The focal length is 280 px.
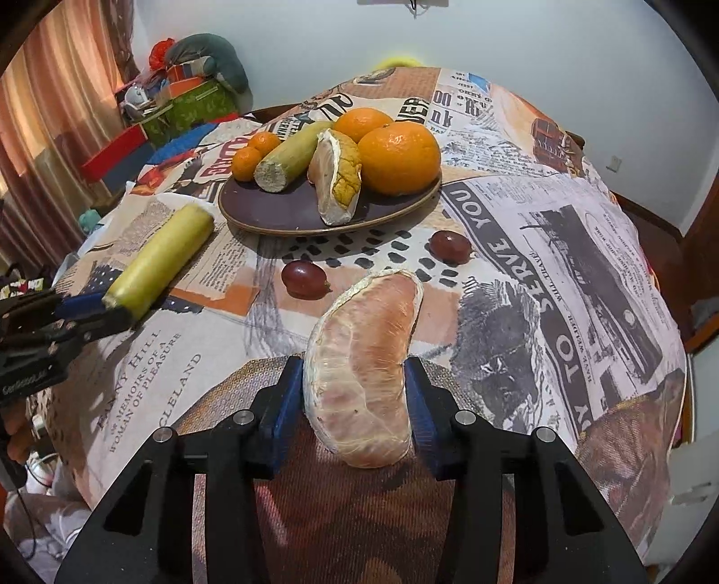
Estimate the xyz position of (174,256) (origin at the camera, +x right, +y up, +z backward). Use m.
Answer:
(-0.133, 0.031, -0.177)

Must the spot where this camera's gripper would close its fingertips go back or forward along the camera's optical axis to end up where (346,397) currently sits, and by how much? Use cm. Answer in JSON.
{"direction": "back", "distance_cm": 2.5}

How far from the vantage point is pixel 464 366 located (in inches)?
4.98

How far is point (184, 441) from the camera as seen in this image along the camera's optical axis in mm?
64

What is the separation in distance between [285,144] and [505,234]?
8.12 inches

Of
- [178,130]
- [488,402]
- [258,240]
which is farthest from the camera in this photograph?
[178,130]

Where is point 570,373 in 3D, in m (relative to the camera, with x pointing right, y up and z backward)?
(0.126, -0.043, -0.119)

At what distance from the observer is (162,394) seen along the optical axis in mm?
126

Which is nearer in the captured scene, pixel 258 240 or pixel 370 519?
pixel 370 519

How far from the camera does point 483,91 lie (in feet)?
1.280

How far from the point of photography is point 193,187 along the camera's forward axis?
249 mm

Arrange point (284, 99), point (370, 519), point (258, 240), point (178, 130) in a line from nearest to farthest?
point (370, 519)
point (258, 240)
point (178, 130)
point (284, 99)

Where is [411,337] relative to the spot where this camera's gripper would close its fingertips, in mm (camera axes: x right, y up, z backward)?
(29, 17, -8)

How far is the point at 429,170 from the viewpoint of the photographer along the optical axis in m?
0.182

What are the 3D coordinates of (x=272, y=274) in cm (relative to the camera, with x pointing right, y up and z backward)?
(-5.2, 1.6, -18.0)

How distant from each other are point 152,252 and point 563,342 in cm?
28.2

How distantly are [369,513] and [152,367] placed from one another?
0.480 feet

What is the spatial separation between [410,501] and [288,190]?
0.244m

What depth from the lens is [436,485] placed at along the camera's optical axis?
9.3 cm

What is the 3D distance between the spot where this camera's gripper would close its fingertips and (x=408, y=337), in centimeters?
3.2

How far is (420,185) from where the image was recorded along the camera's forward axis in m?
0.188

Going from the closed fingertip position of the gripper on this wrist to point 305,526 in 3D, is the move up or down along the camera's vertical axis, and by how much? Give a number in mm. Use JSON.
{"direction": "down", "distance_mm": 58}

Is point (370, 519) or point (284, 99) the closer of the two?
point (370, 519)

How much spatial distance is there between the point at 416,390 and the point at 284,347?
3.00 inches

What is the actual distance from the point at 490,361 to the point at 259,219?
18.3cm

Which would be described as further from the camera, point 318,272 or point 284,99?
point 284,99

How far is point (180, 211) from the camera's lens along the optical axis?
0.193 m
